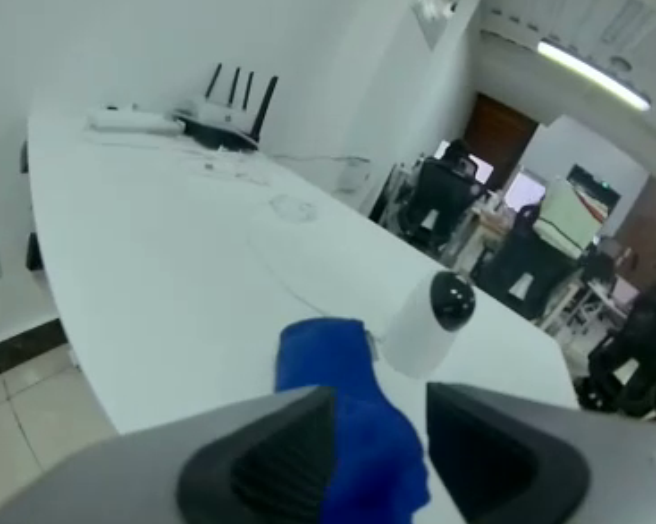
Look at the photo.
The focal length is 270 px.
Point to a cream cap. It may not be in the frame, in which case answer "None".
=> None
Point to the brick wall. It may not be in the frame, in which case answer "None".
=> None
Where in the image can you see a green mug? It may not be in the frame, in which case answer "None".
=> None
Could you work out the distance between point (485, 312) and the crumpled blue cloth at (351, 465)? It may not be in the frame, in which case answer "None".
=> My estimate is 0.446m.
